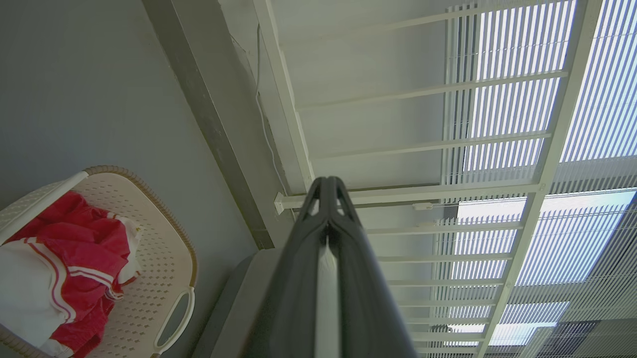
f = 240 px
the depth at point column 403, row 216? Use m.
Its depth is about 1.118 metres.
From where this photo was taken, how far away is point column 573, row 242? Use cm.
107.6 centimetres, roughly.
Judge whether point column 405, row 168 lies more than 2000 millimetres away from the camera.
Nope.
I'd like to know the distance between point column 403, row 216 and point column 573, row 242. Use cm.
~82.7 centimetres
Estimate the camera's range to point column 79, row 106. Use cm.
40.2 centimetres from the camera.
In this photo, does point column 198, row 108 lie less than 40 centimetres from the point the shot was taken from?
Nope.
